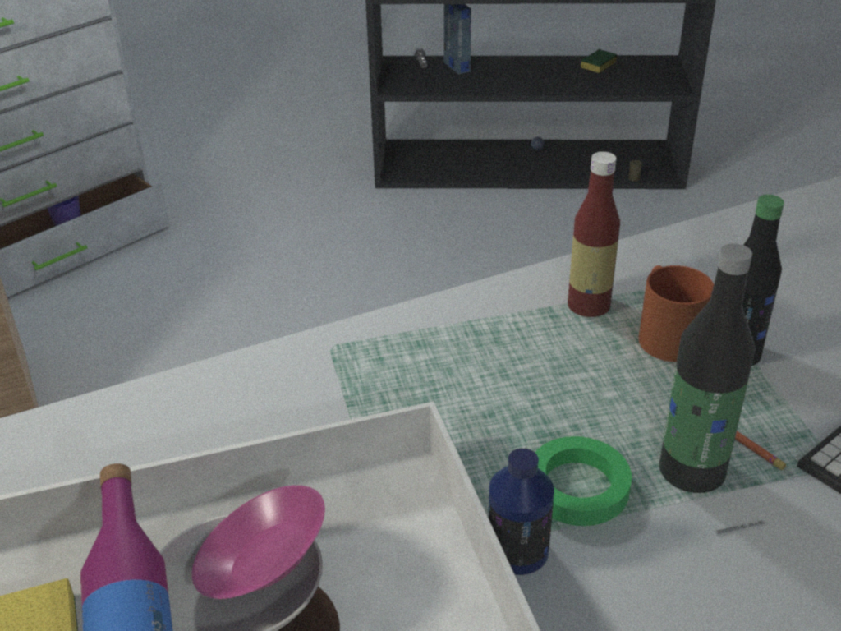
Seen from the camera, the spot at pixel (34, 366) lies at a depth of 2386 mm.
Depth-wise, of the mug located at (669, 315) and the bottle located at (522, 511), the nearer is the bottle.
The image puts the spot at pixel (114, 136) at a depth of 2696 mm.
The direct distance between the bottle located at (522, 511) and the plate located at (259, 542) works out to 268 mm.
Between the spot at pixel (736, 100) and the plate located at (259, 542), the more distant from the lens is the spot at pixel (736, 100).
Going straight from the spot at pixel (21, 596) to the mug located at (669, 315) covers 811 mm.
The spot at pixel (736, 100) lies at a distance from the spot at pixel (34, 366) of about 2311 mm.
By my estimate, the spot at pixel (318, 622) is 1028 mm from the camera.
